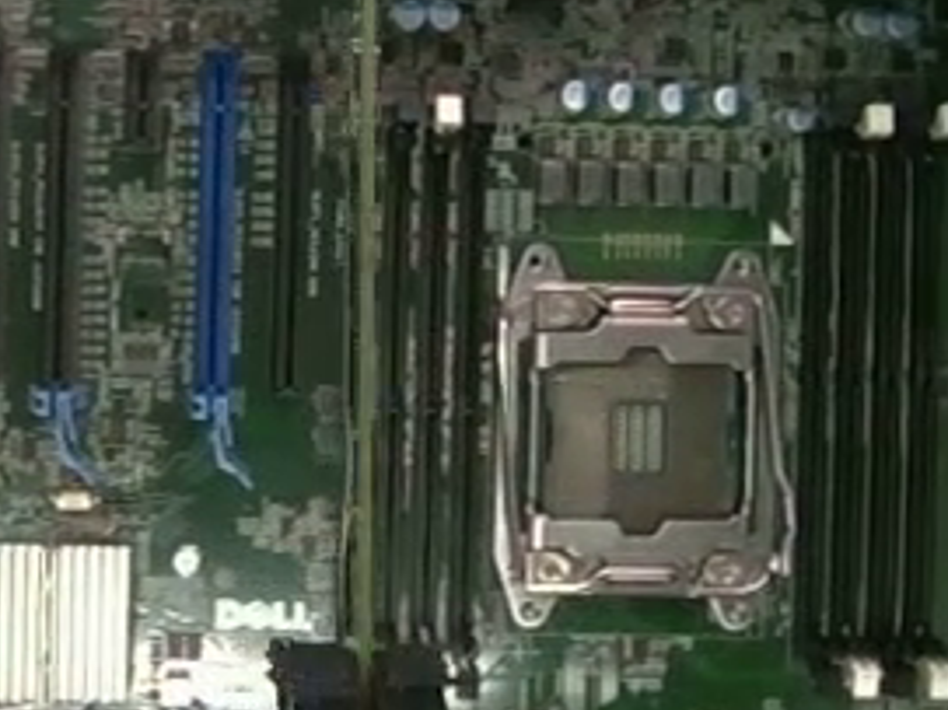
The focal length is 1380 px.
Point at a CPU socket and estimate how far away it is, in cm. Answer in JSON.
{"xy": [641, 473], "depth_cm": 37.0}
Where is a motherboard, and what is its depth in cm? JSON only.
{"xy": [432, 250], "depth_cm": 37.1}
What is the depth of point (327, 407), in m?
0.371
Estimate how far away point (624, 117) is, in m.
0.374
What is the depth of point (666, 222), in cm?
37.4
